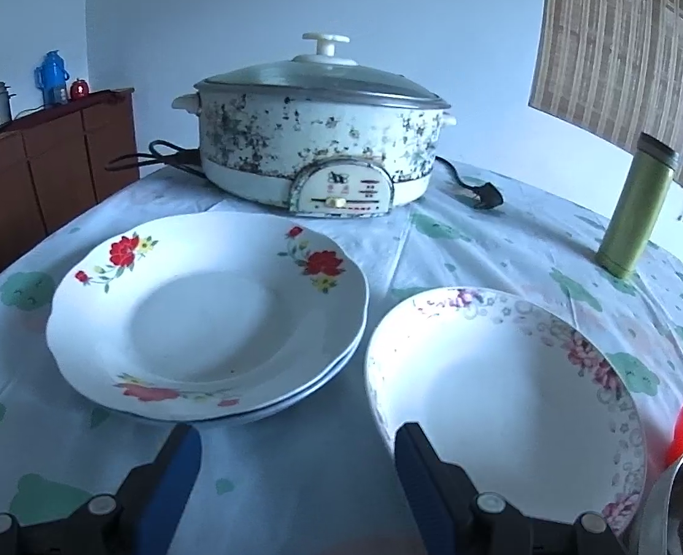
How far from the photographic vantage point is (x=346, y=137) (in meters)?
0.310

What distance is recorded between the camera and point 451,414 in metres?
0.186

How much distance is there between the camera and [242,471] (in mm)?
143

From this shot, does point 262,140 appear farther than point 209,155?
No

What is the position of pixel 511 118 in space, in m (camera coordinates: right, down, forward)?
(0.790, -0.749, 1.500)

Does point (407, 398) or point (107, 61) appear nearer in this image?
point (407, 398)

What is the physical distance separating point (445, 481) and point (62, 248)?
1.126 feet

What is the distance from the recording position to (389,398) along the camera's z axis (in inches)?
6.96

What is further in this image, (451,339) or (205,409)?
(451,339)

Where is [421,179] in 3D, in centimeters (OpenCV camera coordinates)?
(8.7, -10.6, 38.9)

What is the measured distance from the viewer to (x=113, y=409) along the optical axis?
12.0cm

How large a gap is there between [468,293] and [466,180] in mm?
377

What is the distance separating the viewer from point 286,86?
288 millimetres

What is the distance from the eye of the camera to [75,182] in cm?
164.6

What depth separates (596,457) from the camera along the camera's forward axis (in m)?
0.162

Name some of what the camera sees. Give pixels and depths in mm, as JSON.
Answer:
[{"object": "electric cooking pot", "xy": [321, 141], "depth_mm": 309}]

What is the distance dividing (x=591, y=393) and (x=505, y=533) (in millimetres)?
188

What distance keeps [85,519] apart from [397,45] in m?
1.827
